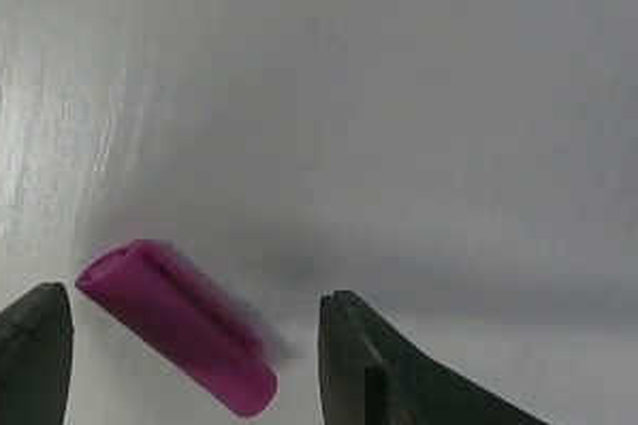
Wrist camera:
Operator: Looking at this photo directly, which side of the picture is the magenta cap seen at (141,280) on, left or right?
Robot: Left
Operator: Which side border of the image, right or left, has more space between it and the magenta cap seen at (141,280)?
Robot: Right
